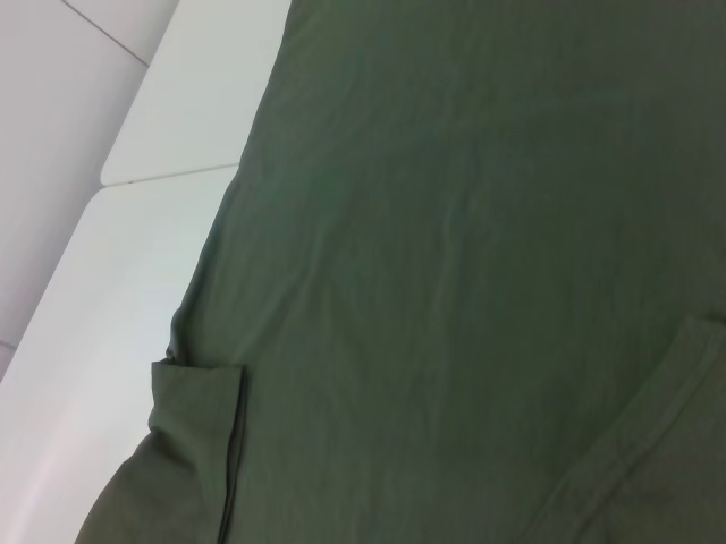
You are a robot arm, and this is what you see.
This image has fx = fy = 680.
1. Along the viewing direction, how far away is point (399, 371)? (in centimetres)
Roughly 40.3 centimetres
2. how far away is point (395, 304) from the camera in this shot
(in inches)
Roughly 16.9 inches
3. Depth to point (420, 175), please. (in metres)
Roughly 0.467 metres
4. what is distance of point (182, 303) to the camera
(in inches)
Roughly 22.5 inches
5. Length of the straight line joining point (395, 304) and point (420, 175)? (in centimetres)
Roughly 9.6 centimetres
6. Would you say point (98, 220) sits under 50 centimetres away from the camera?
Nope
